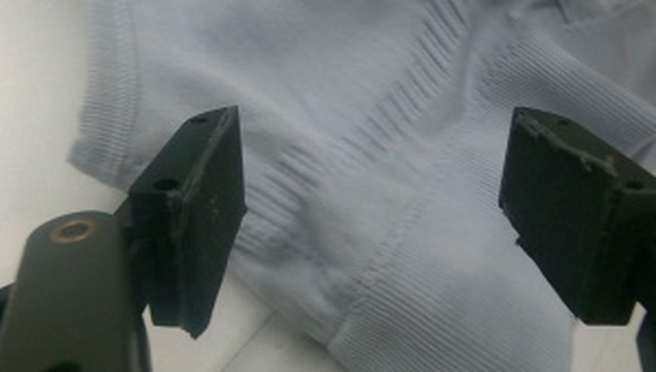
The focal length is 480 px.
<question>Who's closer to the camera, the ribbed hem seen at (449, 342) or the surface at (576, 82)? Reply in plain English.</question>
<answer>Looks like the ribbed hem seen at (449, 342).</answer>
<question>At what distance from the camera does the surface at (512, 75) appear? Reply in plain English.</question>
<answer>18.2 centimetres.</answer>
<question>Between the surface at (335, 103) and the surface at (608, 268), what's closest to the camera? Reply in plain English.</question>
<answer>The surface at (608, 268) is the nearer one.</answer>
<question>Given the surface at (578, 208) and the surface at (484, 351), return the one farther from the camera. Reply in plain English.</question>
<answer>The surface at (484, 351), by depth.</answer>
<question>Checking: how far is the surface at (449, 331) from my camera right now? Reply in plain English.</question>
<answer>I'd say 13.4 centimetres.</answer>
